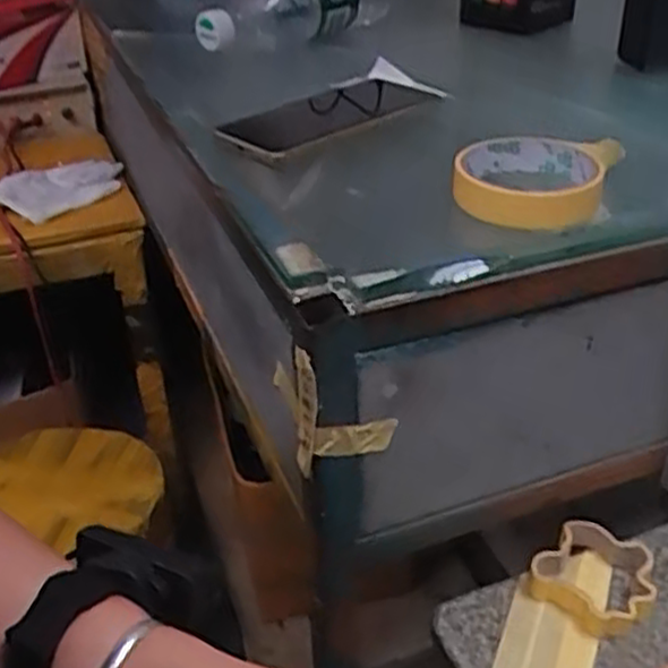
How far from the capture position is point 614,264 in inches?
18.20

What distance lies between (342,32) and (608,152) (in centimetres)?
36.7

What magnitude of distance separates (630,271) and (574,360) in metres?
0.062

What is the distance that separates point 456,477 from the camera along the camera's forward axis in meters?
0.500

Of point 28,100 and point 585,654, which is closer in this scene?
point 585,654

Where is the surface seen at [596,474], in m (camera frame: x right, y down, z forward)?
(0.174, 0.093, 0.558)

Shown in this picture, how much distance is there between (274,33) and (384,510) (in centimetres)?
48.5

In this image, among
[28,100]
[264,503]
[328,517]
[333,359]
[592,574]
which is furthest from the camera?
[28,100]

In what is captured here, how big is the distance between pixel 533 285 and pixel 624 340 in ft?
0.302

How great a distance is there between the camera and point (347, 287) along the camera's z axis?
1.389ft

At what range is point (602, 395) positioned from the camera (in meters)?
0.518

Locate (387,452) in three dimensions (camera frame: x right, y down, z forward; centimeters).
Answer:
(3.0, 6.6, 47.2)

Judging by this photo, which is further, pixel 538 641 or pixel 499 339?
pixel 538 641

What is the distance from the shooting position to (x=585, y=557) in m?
0.578

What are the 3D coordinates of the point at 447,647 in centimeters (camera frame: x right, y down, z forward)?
(7.1, 19.5, 52.6)

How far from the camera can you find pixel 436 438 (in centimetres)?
48.2

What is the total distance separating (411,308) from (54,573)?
0.207 metres

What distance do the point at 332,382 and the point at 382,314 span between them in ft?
0.141

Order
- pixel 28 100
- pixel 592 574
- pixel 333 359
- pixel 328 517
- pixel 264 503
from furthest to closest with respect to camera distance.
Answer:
pixel 28 100 → pixel 264 503 → pixel 592 574 → pixel 328 517 → pixel 333 359

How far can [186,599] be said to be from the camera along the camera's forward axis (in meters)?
0.380

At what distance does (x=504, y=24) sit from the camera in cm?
81.1

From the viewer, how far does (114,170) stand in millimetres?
985

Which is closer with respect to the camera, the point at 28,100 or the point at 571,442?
the point at 571,442
